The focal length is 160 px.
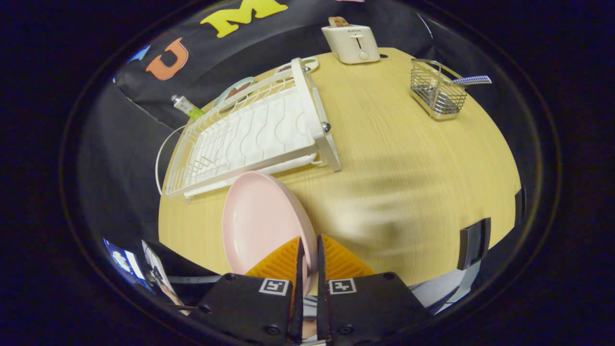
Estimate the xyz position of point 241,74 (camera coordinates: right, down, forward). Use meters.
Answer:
(-0.347, -0.579, 0.532)

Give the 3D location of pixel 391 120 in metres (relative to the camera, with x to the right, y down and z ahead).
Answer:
(0.136, -0.109, 0.222)

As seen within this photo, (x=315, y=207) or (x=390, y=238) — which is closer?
(x=390, y=238)

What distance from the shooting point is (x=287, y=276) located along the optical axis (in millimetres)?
81

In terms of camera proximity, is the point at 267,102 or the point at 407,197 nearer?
the point at 407,197

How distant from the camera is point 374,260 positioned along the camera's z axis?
149 millimetres

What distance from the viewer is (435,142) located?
0.604ft

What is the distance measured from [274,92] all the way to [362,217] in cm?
40.6

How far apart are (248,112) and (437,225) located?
0.48 meters

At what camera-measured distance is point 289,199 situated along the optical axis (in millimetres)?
141

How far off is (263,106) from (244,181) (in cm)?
24.7

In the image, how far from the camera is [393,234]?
0.16m

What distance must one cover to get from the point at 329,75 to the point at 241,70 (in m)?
0.51

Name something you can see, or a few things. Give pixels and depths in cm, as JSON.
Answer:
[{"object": "worktop", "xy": [394, 158], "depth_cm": 19.5}, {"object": "rack", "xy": [250, 139], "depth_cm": 30.2}, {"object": "plate", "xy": [259, 226], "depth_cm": 20.2}]

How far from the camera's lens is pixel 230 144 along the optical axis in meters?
0.32

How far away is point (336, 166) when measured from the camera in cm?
19.5

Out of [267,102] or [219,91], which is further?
[219,91]

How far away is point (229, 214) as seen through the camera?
0.23 meters
